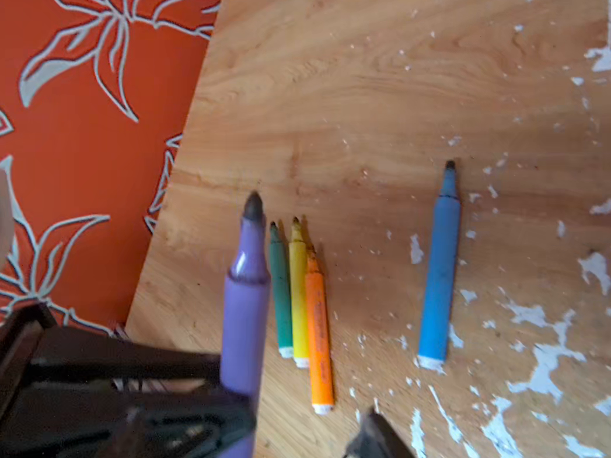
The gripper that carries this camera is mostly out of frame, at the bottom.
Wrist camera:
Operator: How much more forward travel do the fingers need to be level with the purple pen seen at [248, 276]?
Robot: 0.037 meters
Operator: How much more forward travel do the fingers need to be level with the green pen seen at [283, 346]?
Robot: 0.183 meters
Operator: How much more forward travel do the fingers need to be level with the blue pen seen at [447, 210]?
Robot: 0.158 meters
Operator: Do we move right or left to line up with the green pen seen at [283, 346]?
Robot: right
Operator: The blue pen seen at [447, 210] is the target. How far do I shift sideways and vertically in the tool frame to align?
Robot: 0.125 meters right, 0.024 meters down
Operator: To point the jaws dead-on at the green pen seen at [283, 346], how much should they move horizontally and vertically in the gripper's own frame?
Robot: 0.028 meters right, 0.155 meters down
